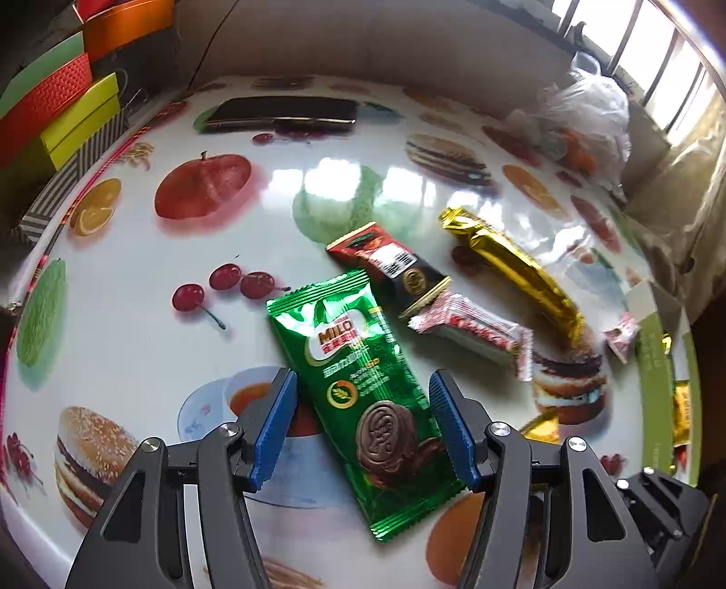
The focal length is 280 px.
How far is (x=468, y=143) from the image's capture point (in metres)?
0.267

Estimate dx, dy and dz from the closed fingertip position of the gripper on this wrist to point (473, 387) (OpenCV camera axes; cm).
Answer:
(6.0, 1.0, 0.5)

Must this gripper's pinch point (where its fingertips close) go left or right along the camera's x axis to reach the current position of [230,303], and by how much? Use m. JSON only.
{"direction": "left", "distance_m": 0.069}

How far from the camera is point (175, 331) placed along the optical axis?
12.4cm

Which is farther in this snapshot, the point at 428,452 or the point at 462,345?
the point at 462,345

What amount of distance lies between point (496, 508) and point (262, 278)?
0.479ft

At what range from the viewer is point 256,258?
152 mm

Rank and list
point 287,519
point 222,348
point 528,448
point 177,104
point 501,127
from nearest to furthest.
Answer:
point 528,448 < point 287,519 < point 222,348 < point 177,104 < point 501,127

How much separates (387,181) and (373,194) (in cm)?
2.3

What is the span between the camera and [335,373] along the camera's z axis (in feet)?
0.368

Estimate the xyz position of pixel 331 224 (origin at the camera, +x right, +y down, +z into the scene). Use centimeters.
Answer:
(-1.9, -5.1, 17.2)

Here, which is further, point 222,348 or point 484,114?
point 484,114

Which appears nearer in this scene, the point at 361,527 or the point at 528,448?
the point at 528,448

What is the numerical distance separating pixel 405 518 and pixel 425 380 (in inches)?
2.73

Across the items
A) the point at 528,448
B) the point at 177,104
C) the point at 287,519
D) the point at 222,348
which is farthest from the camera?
the point at 177,104

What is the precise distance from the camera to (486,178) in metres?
0.234

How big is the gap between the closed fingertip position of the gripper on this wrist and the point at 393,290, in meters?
0.047

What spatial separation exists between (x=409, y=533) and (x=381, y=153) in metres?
0.272

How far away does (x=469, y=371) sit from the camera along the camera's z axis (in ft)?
0.459

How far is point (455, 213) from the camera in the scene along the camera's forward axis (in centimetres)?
17.4

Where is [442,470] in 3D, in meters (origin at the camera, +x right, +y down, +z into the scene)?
(0.035, 0.072, 0.102)

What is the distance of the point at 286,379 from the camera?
0.107m

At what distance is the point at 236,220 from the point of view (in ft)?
0.535

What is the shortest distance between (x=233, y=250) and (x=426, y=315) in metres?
0.117

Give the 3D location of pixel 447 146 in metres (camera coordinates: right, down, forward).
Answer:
(0.092, -0.168, 0.252)

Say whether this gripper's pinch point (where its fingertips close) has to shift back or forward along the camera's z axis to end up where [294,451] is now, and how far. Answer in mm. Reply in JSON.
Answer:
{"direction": "back", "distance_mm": 21}

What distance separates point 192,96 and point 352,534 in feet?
1.650
